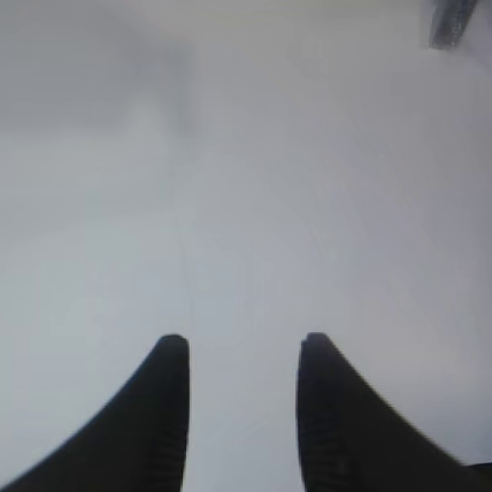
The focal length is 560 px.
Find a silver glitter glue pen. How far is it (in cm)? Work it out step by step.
Pixel: (456, 13)
Opposite edges: (447, 1), (472, 12)
Size in the image = √((472 - 447)² + (12 - 1)²) = 27 px
Real size ≈ 1.5 cm
Depth = focal length · real size / size in the image = 560 · 1.5 / 27 = 31.1 cm
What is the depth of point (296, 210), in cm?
33.6
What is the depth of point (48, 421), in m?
0.361
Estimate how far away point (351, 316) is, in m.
0.344
